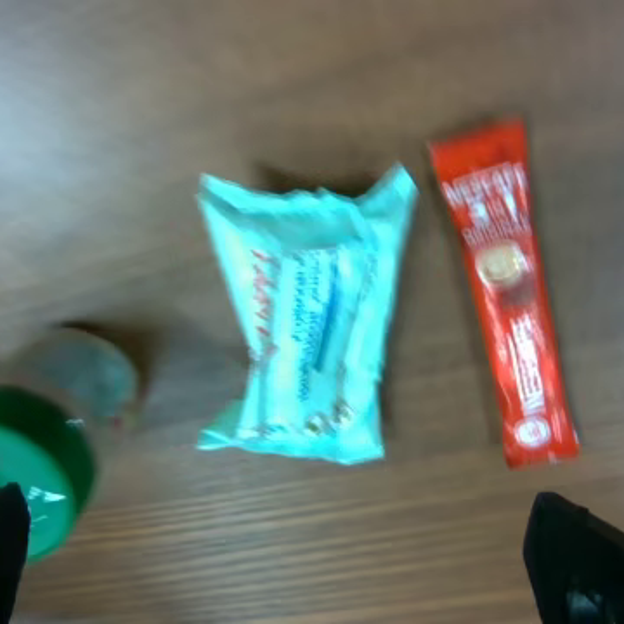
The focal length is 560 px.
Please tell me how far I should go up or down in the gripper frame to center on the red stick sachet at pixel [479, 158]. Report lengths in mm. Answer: up by 35 millimetres
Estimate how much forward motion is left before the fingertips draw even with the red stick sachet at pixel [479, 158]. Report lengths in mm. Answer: around 148 millimetres
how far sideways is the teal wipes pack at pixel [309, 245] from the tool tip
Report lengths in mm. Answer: right by 11 millimetres
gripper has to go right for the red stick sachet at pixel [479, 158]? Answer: yes
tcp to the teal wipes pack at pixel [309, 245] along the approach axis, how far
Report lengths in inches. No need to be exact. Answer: around 5 inches
